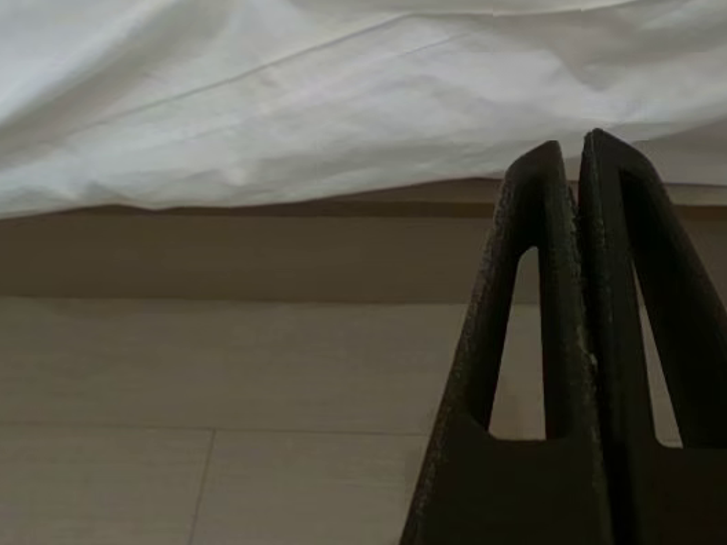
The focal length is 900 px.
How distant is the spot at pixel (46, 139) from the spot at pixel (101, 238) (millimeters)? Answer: 524 millimeters.
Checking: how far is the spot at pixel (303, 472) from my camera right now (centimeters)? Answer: 83.5 centimeters.
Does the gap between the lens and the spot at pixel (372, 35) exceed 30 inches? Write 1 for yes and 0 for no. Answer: 0
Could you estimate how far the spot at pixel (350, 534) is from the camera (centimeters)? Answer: 80.1 centimeters.
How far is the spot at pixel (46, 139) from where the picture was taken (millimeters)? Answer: 400 millimeters.
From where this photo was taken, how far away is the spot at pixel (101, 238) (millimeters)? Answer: 910 millimeters.
